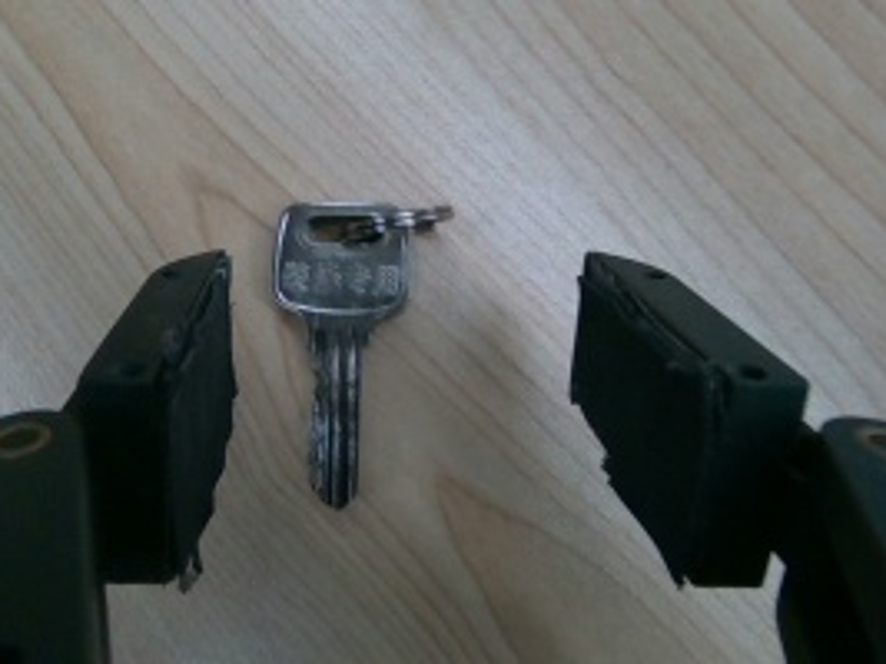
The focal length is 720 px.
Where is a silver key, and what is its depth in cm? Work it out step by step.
Pixel: (336, 273)
Edge pixels: (322, 498), (346, 204)
Apparent span = √((346 − 322)² + (498 − 204)²) = 295 px
Real span ≈ 5.3 cm
Depth = focal length × real span / apparent span = 720 × 5.3 / 295 = 12.9 cm
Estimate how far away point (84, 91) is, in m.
0.141
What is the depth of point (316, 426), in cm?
13.0
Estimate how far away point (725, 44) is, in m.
0.137
